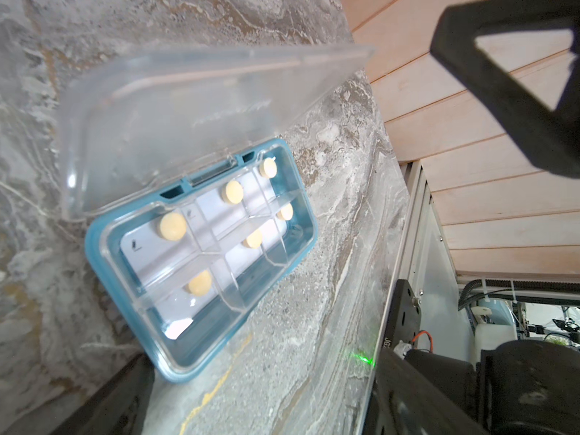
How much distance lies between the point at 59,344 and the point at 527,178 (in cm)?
54.4

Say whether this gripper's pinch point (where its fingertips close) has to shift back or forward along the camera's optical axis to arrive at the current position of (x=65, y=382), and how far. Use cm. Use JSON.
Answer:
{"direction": "back", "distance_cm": 2.1}

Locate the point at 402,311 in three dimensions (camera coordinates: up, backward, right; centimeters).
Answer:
(-9.9, -28.9, 12.4)

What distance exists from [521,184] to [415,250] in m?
0.197

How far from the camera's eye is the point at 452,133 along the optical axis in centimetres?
39.7

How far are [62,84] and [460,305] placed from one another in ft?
2.170

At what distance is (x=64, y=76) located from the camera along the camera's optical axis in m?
0.081

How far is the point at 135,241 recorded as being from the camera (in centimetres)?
9.2

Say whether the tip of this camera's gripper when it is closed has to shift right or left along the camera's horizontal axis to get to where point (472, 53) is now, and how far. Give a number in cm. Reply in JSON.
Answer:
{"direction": "right", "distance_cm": 8.1}

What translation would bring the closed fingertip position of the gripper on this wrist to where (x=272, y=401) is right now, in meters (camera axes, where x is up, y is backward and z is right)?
(-0.049, -0.048, 0.000)

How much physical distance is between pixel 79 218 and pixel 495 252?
2.050 ft

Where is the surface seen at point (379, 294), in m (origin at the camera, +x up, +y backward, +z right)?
(-0.077, -0.269, 0.093)

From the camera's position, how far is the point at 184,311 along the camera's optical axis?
0.332 ft

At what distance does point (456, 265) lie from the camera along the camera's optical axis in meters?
0.554

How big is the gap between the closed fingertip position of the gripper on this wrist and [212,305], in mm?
37

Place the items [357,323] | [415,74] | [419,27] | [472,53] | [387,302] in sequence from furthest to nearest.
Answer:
[415,74], [419,27], [387,302], [357,323], [472,53]

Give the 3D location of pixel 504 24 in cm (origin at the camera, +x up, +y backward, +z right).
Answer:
(6.7, -10.2, 7.9)

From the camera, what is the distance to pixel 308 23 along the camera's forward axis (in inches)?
8.36

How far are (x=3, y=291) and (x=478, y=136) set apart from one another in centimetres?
49.8

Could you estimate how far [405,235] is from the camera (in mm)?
347

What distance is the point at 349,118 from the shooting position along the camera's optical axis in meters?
0.255

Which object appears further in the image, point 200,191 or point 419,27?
point 419,27

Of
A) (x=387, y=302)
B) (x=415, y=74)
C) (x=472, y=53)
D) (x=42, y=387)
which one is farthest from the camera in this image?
(x=415, y=74)

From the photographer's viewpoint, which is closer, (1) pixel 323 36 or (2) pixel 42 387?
(2) pixel 42 387

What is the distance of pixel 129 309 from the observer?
0.074 metres

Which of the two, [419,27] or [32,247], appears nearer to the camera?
[32,247]

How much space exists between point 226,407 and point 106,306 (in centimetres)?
7.7
